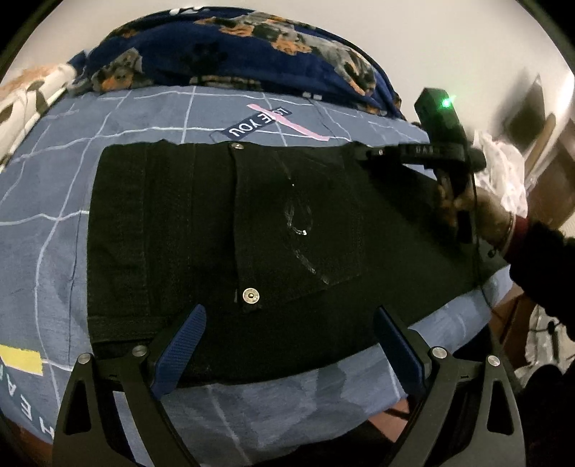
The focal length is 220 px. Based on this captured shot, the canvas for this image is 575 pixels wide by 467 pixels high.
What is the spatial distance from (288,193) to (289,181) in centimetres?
1.3

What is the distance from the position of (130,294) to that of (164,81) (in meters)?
0.374

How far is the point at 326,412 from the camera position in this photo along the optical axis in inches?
4.35

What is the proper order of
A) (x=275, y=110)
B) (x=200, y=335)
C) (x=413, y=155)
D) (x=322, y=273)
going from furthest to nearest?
(x=275, y=110) → (x=413, y=155) → (x=322, y=273) → (x=200, y=335)

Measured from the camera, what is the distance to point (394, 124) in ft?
1.695

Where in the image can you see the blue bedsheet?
(108,119)

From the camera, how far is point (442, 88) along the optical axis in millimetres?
581

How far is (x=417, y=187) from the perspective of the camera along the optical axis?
0.283 meters

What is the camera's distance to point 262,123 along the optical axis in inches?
10.68

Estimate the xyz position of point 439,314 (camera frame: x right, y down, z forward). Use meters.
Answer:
(0.161, 0.076, 0.187)

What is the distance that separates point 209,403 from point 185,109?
1.076 feet

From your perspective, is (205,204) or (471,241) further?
(471,241)

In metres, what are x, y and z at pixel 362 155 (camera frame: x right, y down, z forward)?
(0.098, -0.115, 0.263)

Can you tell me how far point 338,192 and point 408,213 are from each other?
0.107 meters

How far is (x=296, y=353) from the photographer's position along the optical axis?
0.123 meters

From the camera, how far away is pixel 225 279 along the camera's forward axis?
131 mm

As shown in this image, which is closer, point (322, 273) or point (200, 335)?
point (200, 335)

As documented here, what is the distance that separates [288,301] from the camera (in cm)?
13.9
